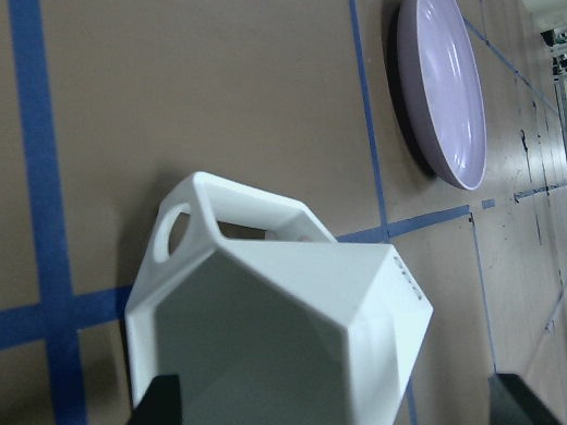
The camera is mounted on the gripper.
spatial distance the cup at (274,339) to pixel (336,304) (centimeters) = 1.9
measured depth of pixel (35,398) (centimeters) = 13.7
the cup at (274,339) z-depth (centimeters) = 13.3
